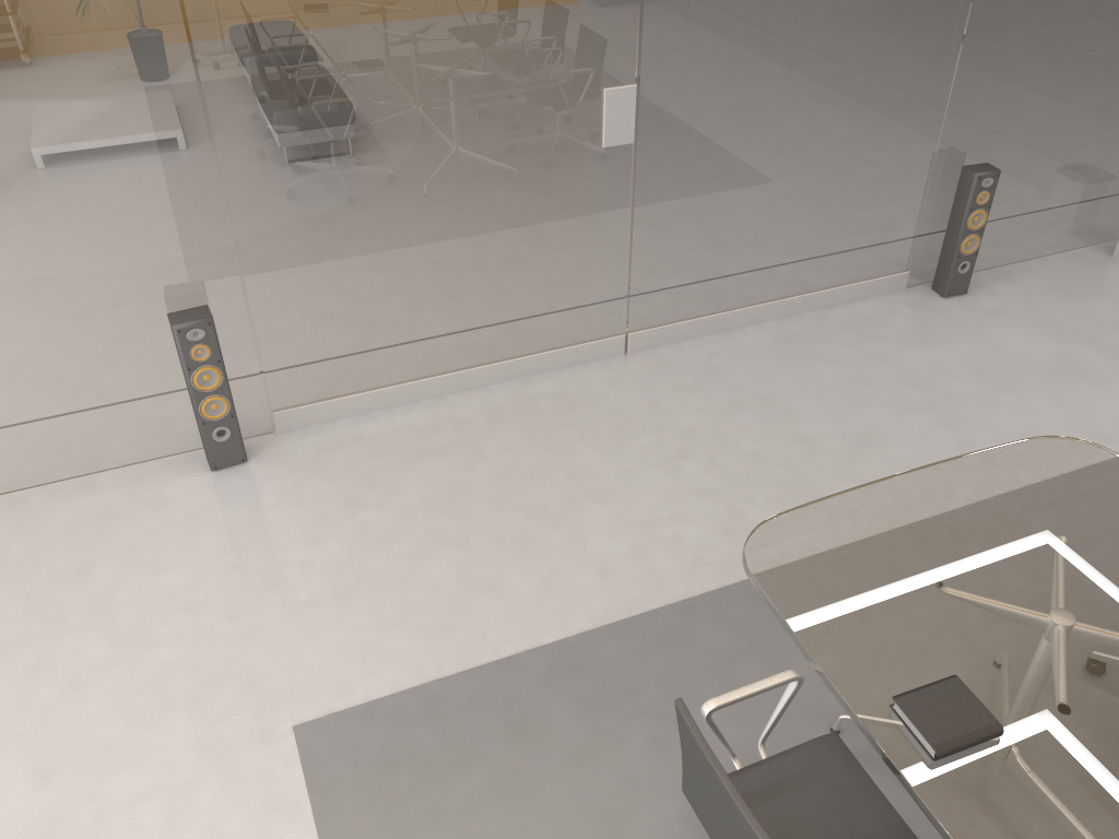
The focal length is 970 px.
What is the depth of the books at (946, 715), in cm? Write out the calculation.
Endpoints: (923, 685), (968, 755)
True size ≈ 18.7 cm
Size in the image = √((968 − 923)² + (755 − 685)²) = 83 px
Distance from the camera = focal length × true size ÷ size in the image = 970 × 18.7 ÷ 83 = 218.5 cm
